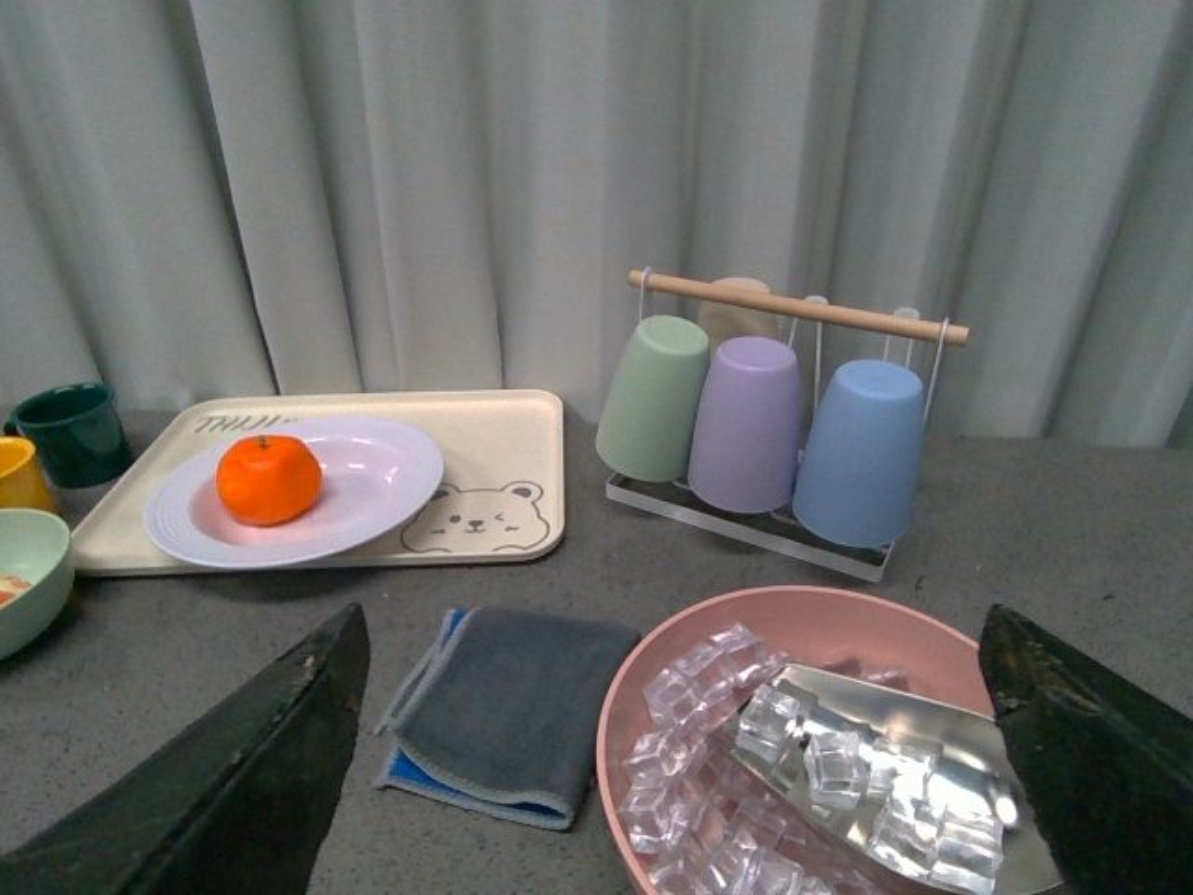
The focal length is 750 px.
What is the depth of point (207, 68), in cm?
57.3
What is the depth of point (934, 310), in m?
0.685
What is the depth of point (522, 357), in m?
0.754
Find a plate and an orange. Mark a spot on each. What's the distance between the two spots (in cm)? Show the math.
Plate: pixel (383, 489), depth: about 62.6 cm
Orange: pixel (271, 478), depth: about 55.5 cm
Gap in the image plane: about 6.5 cm
Depth gap = 62.6 - 55.5 = 7.1 cm
Total distance = sqrt(gap in the image plane^2 + depth gap^2) = sqrt(6.5^2 + 7.1^2) = 9.6 cm
